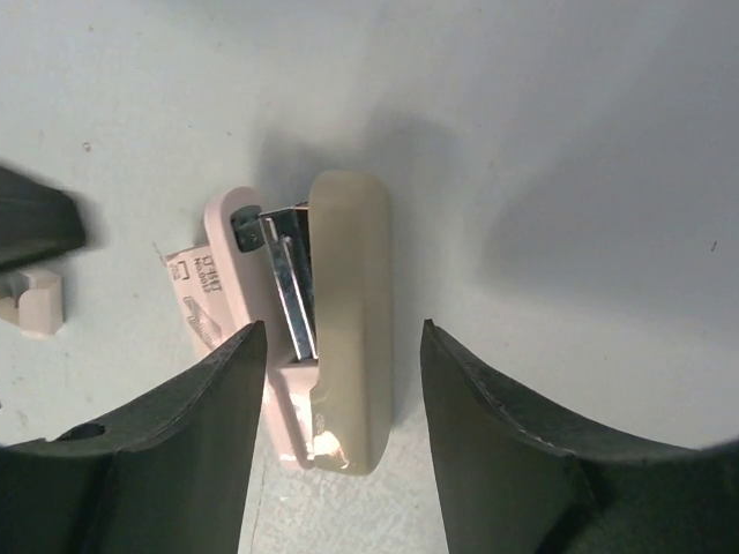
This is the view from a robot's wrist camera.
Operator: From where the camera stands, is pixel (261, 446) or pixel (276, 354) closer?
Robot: pixel (276, 354)
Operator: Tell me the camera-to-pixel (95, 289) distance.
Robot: 23.2 cm
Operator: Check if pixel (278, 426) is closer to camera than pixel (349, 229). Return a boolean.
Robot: false
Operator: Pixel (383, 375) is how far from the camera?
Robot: 17.2 cm
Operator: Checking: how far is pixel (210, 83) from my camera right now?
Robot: 17.5 cm
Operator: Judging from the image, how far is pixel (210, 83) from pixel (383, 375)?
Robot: 12.0 cm
